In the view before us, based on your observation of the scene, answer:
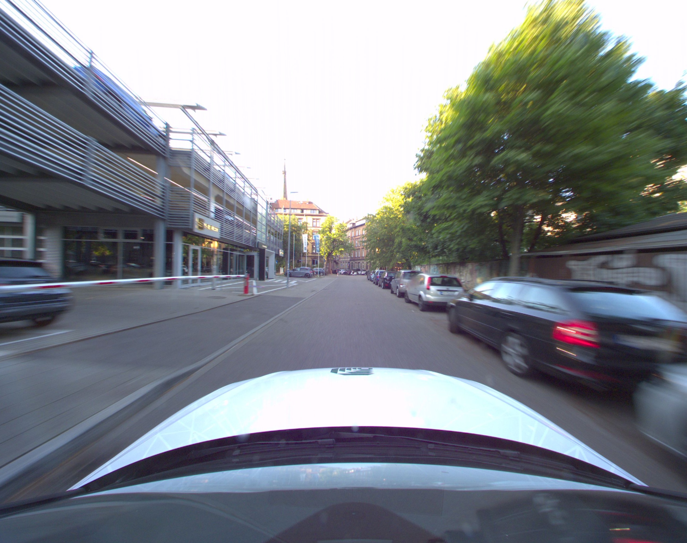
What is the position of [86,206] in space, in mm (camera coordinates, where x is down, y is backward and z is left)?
(-3016, -12405, 12629)

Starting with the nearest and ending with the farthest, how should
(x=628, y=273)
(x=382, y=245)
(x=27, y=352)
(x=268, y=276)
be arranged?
(x=27, y=352) → (x=628, y=273) → (x=268, y=276) → (x=382, y=245)

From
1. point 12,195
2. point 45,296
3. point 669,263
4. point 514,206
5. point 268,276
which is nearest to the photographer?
point 45,296

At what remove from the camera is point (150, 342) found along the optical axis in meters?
4.91

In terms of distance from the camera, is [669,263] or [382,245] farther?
[382,245]

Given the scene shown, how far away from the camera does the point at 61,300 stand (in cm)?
541

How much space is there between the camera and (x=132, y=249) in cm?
3116

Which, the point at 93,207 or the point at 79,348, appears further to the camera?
the point at 93,207

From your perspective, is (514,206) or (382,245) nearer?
(514,206)

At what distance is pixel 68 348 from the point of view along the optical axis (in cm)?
425

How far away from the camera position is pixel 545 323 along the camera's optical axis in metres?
3.37

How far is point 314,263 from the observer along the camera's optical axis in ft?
245

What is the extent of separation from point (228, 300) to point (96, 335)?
20.0 feet

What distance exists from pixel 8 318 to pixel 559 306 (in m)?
8.96

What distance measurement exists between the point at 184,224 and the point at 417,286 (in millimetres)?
12257

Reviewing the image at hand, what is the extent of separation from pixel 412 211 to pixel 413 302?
589 centimetres

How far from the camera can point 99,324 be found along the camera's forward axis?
20.1ft

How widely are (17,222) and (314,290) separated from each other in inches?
617

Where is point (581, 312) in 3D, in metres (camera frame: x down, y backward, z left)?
(0.50, -3.11, -2.83)

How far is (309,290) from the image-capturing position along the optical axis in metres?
19.1

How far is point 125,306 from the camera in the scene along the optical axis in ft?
28.4

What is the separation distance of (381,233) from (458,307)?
26.2 metres

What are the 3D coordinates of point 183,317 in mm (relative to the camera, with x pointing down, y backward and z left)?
(1350, -7370, 4743)
